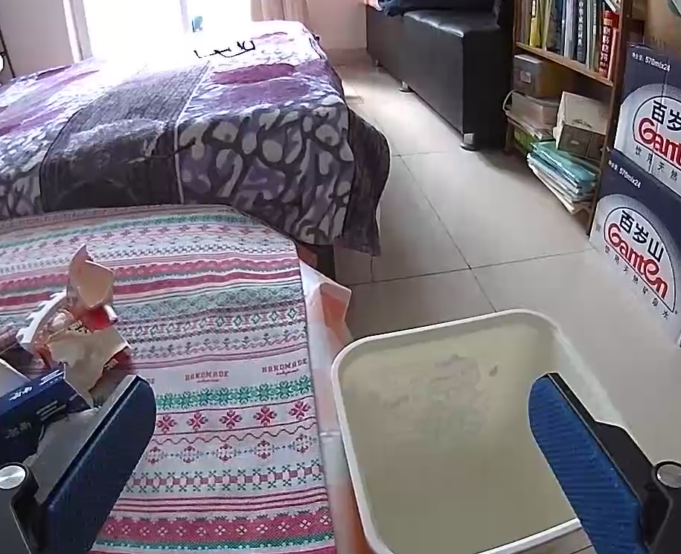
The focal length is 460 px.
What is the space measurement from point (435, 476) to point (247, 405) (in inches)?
10.81

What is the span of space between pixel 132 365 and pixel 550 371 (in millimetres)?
399

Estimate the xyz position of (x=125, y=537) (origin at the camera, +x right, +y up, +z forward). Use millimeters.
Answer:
(-153, -188, 263)

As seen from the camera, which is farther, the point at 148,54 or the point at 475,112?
the point at 148,54

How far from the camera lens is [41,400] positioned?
0.29m

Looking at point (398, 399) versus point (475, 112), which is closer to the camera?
point (398, 399)

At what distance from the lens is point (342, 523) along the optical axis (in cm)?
27.9

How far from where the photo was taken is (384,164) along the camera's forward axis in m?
0.76

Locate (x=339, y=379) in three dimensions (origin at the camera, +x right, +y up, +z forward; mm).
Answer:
(-1, -86, 381)

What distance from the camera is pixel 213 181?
0.68 metres

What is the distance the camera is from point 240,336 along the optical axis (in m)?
0.42

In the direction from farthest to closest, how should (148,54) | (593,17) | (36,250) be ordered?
(148,54) → (593,17) → (36,250)

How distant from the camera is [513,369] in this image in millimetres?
456

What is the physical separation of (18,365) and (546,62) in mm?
1277

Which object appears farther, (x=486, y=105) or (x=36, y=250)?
(x=486, y=105)

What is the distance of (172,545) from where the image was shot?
0.862 ft

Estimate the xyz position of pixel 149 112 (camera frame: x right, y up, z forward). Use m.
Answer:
(-0.349, 0.295, 0.747)

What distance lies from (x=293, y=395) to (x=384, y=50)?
2.08 meters

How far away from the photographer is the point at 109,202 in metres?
0.67

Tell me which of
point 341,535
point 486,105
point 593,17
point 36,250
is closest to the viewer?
point 341,535

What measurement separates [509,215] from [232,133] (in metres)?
0.70

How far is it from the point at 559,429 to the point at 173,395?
13.66 inches

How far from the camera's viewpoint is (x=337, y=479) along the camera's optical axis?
0.31 meters
